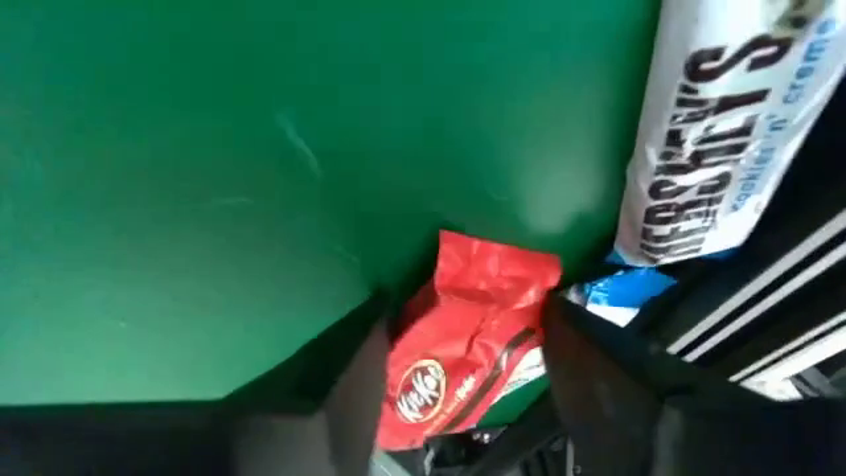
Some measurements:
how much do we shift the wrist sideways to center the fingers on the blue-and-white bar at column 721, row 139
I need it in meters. right 0.041 meters
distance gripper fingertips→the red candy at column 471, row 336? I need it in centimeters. 0.6 centimeters
